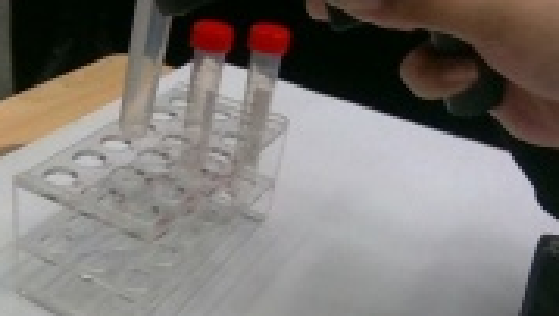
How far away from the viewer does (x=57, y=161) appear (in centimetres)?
33.1

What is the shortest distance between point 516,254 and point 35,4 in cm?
132.8

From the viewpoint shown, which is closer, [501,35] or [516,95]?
[501,35]

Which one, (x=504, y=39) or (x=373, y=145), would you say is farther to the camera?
(x=373, y=145)

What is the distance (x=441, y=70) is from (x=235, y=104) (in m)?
0.159

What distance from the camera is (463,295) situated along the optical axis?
418 mm

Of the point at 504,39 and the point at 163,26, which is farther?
the point at 163,26

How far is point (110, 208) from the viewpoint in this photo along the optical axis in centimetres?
30.5

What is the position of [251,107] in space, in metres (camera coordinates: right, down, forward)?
(-0.018, -0.028, 0.401)

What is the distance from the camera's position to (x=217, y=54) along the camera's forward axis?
14.59 inches

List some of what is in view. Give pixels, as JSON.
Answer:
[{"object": "clear rack", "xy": [135, 214]}]

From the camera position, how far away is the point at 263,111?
40.3cm

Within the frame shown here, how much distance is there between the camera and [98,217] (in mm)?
296

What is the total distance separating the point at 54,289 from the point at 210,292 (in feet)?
0.284

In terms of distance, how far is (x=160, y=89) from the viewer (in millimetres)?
609

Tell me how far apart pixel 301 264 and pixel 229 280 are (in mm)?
50

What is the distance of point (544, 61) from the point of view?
0.875 feet

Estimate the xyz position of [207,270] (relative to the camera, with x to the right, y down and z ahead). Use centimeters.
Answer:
(-4.2, 6.5, 39.0)
